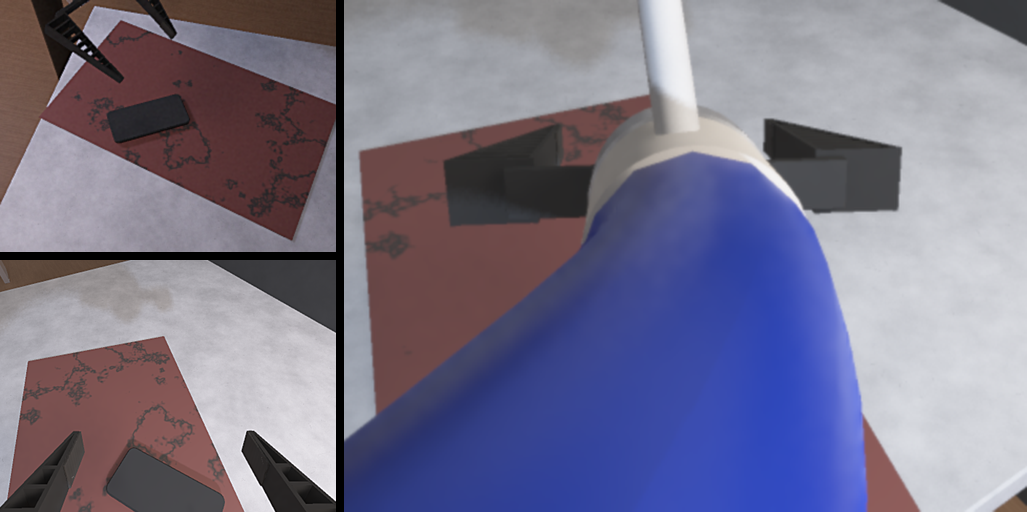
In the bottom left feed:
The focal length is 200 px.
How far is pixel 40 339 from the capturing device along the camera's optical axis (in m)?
0.444

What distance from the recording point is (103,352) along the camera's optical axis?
423mm

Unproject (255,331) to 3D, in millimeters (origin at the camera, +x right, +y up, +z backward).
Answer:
(199, 126, -484)

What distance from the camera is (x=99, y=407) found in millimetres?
343

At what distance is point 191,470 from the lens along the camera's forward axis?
0.945ft

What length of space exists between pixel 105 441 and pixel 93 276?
554 mm

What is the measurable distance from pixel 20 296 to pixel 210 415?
603mm

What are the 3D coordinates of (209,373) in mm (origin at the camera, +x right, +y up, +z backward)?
(79, 24, -401)

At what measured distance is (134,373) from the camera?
1.283ft

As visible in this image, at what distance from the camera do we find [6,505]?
0.082 m

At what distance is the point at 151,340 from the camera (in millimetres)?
451

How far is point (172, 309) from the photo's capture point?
0.529m

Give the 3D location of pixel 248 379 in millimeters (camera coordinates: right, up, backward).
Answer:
(149, 13, -396)

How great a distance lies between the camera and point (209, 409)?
13.84 inches
